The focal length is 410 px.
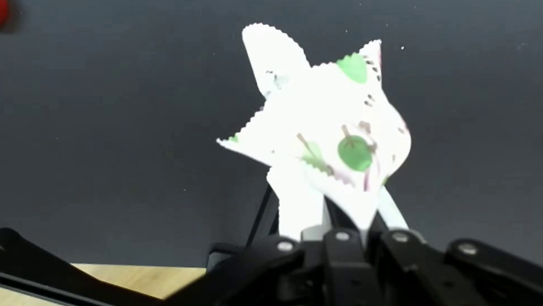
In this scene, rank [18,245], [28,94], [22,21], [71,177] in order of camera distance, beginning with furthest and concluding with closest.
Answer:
1. [71,177]
2. [28,94]
3. [22,21]
4. [18,245]

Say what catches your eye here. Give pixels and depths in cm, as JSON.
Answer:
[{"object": "cloth", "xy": [323, 116], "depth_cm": 16.7}]

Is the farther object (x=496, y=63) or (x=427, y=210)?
(x=427, y=210)

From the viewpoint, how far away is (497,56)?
48.6 centimetres

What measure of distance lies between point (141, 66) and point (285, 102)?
1.170 ft

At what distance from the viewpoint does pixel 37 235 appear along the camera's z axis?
1.889 ft

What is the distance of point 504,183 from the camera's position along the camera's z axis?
555 mm

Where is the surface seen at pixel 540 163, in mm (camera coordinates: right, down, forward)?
(358, 14, 544)

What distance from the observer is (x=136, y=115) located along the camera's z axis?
0.508m

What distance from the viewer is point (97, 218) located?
0.565 m

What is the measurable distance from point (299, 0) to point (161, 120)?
0.216m

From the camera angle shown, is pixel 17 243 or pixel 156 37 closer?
pixel 17 243

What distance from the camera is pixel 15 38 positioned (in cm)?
47.1

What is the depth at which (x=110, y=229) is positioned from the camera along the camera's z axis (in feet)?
1.880

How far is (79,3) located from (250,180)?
283mm

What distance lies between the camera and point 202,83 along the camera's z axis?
493mm

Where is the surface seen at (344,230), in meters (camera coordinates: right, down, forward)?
(0.023, 0.025, 0.131)

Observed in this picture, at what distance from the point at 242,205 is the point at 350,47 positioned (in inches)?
9.72
